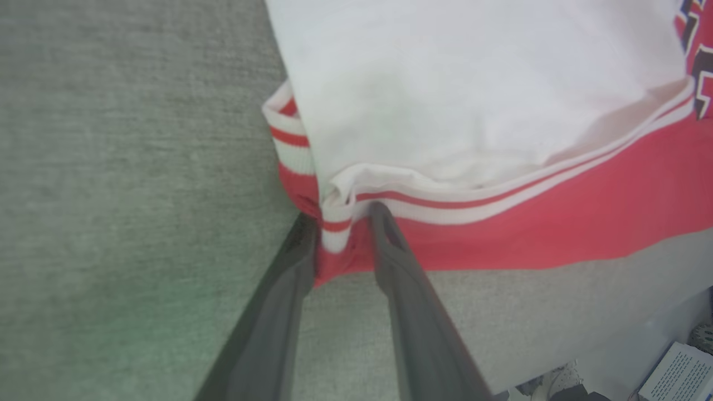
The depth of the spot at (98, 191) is 7 cm.
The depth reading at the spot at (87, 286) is 7 cm.
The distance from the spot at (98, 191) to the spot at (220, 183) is 3 cm.
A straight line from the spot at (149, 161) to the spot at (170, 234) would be 2 cm long.
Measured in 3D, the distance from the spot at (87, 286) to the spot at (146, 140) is 4 cm.
